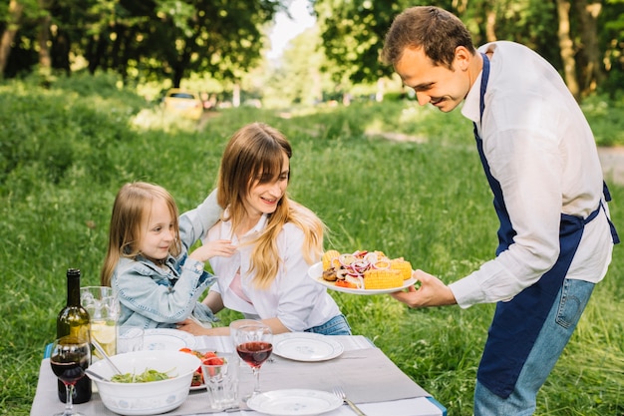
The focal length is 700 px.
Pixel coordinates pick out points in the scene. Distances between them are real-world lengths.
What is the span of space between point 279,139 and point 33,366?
7.61ft

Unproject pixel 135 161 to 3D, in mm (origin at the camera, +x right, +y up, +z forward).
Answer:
(-2402, 636, 9516)

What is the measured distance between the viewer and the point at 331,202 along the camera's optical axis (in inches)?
287

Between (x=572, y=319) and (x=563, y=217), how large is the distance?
1.34 feet

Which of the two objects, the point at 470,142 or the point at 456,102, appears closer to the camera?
the point at 456,102

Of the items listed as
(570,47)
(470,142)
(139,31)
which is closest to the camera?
(470,142)

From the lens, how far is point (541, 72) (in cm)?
245

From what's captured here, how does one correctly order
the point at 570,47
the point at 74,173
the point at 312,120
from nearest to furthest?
the point at 74,173
the point at 312,120
the point at 570,47

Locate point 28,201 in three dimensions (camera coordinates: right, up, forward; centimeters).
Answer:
(-290, 7, 718)

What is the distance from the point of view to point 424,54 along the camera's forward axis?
2402 mm

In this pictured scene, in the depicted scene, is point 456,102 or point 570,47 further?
point 570,47

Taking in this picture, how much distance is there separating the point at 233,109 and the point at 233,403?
69.4ft

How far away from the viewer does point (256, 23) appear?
31547 millimetres

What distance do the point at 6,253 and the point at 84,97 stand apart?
11.9 m

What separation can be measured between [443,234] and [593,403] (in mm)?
2789

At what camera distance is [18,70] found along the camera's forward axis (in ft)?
93.6

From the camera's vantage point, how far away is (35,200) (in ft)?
23.4

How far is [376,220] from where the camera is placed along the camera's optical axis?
22.2 ft

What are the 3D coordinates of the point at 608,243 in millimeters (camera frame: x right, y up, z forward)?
(1101, -133, 2602)

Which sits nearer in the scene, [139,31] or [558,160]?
[558,160]

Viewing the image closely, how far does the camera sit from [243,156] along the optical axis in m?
3.20

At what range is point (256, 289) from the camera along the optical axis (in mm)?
3213

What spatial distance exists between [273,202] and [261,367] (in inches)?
38.8
